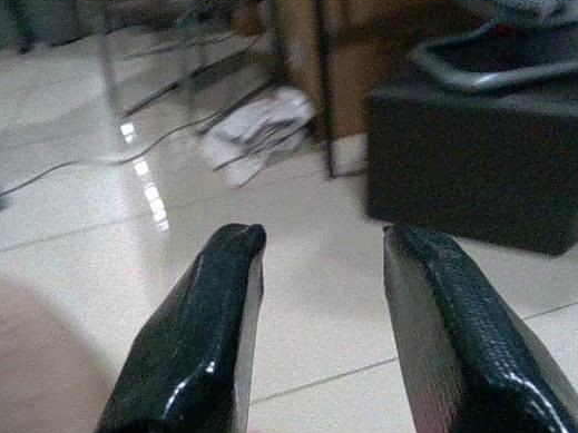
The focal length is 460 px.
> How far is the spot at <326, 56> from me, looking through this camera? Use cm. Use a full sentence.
The camera sees the spot at <326, 56> at a depth of 91.6 cm.
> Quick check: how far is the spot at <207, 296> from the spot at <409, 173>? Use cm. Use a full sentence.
The distance of the spot at <207, 296> from the spot at <409, 173> is about 83.4 cm.
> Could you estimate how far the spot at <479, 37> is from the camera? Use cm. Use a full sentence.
The spot at <479, 37> lies at roughly 87.2 cm from the camera.
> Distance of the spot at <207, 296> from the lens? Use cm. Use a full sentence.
In camera coordinates, the spot at <207, 296> has a depth of 6.7 cm.
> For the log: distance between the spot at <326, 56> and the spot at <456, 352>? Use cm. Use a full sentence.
The spot at <326, 56> and the spot at <456, 352> are 92.4 cm apart.
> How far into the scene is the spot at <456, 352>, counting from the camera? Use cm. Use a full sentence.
The estimated depth of the spot at <456, 352> from the camera is 6.1 cm.
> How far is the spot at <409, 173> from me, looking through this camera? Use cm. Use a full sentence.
The spot at <409, 173> lies at roughly 86.0 cm from the camera.
